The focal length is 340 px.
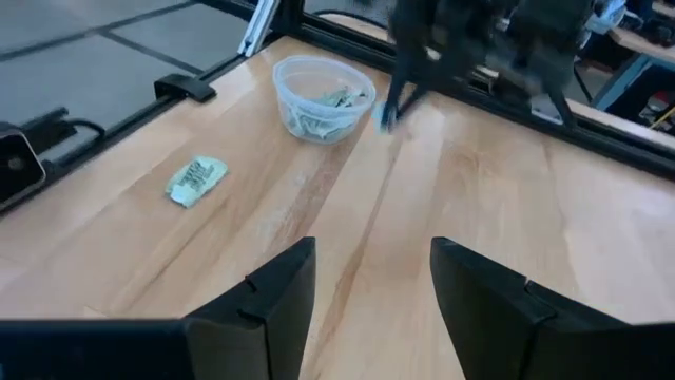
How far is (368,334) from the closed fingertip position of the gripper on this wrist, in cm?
13.8

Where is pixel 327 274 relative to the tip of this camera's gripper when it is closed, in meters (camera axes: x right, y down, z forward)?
(-0.020, 0.042, 0.140)

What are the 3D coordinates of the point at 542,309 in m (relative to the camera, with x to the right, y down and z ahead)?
(0.037, 0.021, 0.062)

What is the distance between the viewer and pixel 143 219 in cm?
24.6

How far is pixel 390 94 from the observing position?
25.9cm

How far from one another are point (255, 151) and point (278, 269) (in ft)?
0.857

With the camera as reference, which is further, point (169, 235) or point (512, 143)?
point (512, 143)

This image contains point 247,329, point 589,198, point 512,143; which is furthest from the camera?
point 512,143

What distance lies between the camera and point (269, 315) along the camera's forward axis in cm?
6.0

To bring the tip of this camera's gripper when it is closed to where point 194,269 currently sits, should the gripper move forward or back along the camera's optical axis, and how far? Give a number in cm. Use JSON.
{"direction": "forward", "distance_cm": 11.9}

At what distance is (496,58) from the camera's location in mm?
242

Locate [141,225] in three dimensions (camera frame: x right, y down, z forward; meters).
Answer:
(-0.141, 0.024, 0.242)

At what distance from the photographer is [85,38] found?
1960mm

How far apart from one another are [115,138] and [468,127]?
1.341ft

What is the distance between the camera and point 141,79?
70.19 inches

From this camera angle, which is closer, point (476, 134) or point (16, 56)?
point (476, 134)

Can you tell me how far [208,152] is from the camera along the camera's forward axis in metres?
0.310

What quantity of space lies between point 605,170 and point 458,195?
0.273m

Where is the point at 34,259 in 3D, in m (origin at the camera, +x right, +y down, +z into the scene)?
(-0.188, 0.041, 0.208)

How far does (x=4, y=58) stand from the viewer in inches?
65.04

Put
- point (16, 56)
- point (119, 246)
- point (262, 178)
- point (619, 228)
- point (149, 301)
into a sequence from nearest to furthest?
point (149, 301) → point (119, 246) → point (262, 178) → point (619, 228) → point (16, 56)

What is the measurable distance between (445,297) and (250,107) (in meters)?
0.332

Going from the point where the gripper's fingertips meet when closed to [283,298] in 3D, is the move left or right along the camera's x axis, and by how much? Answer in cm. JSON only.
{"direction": "left", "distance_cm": 2.2}

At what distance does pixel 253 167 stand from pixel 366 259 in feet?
0.432

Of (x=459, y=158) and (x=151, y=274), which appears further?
(x=459, y=158)

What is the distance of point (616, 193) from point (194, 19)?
2.782m

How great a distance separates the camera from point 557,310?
6.1 cm
